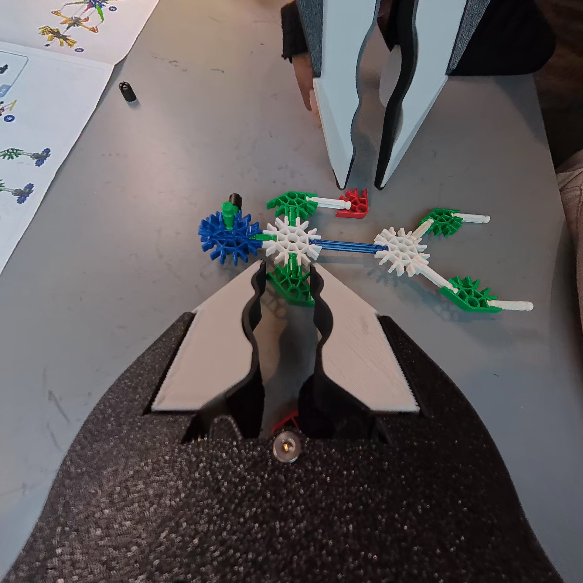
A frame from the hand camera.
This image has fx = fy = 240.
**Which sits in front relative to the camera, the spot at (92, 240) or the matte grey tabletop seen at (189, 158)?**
the spot at (92, 240)

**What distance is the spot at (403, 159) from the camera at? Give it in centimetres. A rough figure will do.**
21 centimetres

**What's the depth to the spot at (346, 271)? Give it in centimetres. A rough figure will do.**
17 centimetres

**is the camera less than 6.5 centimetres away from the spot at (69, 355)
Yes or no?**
no

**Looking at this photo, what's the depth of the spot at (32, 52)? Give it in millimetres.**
200 millimetres

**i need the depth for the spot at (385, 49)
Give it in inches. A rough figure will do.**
10 inches

